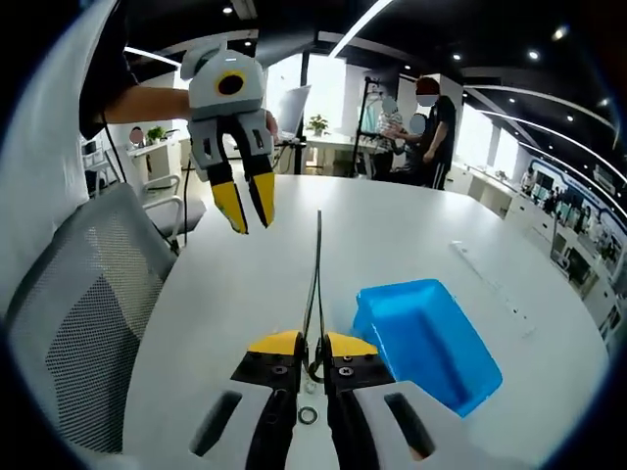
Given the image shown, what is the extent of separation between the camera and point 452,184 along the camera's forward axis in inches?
108.52

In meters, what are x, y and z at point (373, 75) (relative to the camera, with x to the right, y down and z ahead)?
(0.545, -1.521, 1.418)

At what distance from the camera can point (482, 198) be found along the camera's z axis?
2345mm

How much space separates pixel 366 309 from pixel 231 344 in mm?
148

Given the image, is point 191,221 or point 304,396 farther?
point 191,221

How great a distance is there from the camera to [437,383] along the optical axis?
0.16 meters

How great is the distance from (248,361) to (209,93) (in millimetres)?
209

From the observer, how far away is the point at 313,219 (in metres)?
0.45

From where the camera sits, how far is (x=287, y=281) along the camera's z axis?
286mm

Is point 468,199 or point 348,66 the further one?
point 348,66

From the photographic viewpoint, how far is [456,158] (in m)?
3.67

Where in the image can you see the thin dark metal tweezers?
[317,265]

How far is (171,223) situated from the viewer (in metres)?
0.87

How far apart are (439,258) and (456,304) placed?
19.4 cm

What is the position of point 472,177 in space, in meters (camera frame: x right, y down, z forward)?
(2.247, -0.886, 2.226)

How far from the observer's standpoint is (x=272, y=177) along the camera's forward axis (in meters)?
0.18

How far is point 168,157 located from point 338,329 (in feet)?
11.42

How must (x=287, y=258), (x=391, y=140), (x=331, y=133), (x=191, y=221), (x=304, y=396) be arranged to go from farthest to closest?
1. (x=331, y=133)
2. (x=391, y=140)
3. (x=191, y=221)
4. (x=287, y=258)
5. (x=304, y=396)
